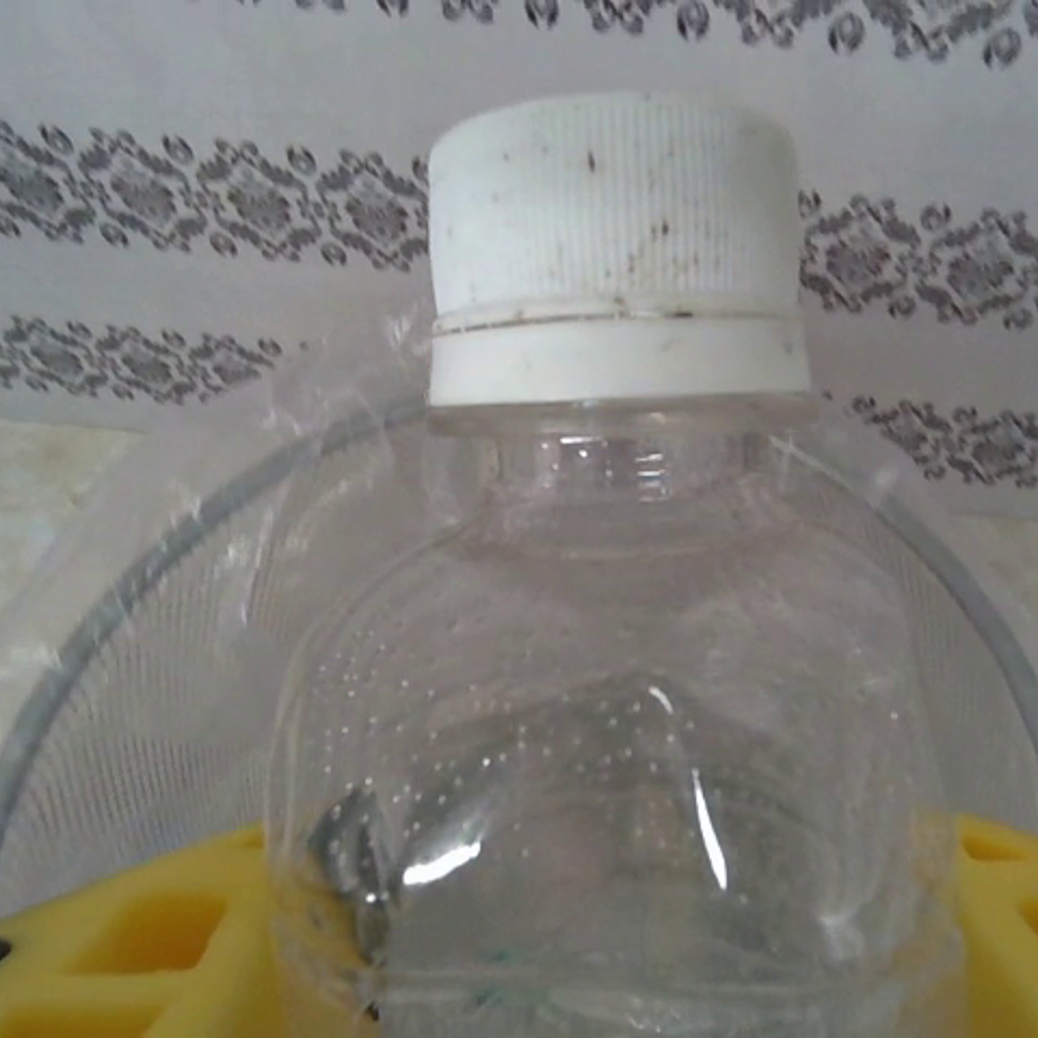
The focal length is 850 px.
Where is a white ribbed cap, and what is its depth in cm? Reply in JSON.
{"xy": [617, 232], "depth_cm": 9.5}
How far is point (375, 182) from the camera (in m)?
0.41
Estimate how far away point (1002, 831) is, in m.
0.08
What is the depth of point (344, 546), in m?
0.27
